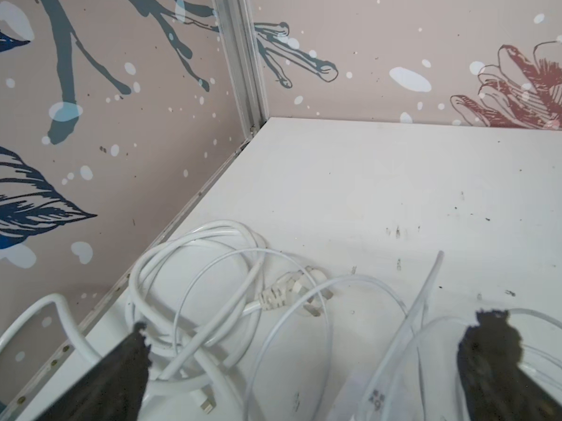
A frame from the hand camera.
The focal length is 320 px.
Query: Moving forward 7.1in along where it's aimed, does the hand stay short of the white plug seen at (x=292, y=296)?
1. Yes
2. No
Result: 2. No
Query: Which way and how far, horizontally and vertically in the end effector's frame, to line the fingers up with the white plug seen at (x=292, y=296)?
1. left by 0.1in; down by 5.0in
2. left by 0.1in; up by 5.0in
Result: 1. left by 0.1in; down by 5.0in
